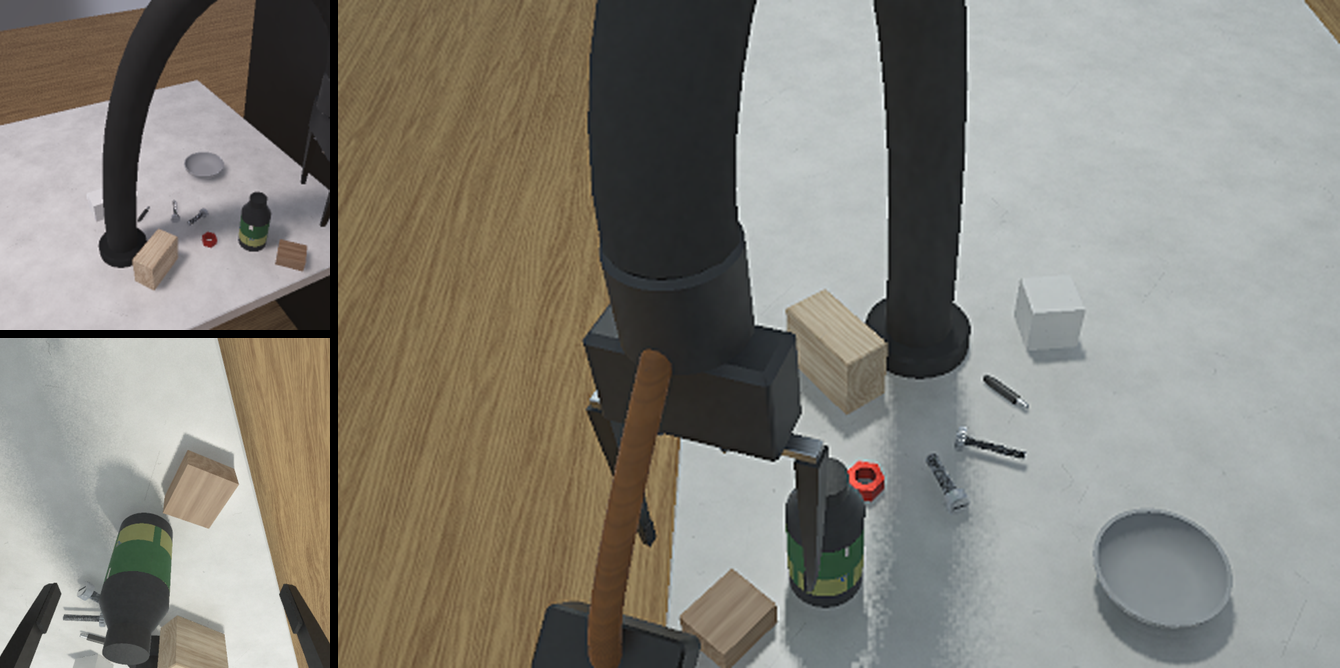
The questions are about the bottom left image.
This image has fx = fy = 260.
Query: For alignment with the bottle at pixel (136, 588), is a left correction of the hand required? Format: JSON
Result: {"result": true}
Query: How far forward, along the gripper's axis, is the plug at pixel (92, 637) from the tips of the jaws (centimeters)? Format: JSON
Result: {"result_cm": 11.6}
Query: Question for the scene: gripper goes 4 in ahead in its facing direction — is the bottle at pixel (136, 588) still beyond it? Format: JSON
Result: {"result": false}
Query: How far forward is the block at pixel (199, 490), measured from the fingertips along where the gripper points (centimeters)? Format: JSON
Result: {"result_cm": 9.5}
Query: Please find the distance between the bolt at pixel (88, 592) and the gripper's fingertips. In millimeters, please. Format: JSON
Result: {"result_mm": 214}
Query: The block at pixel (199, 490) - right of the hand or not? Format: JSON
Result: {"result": true}
